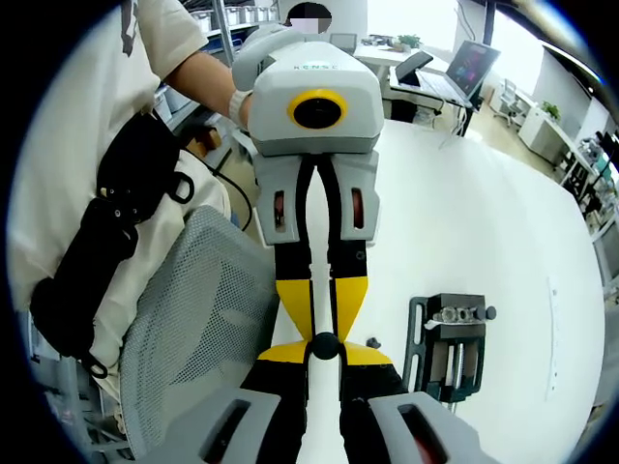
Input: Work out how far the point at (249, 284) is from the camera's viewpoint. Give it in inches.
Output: Roughly 10.7 in
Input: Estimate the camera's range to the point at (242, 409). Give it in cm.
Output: Roughly 4.7 cm
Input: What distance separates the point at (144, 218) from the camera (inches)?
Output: Roughly 5.2 in
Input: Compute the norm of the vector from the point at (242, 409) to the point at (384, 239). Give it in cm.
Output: Roughly 30.8 cm
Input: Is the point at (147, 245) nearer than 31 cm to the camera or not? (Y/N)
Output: Y
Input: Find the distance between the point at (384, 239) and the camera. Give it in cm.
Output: Roughly 32.0 cm
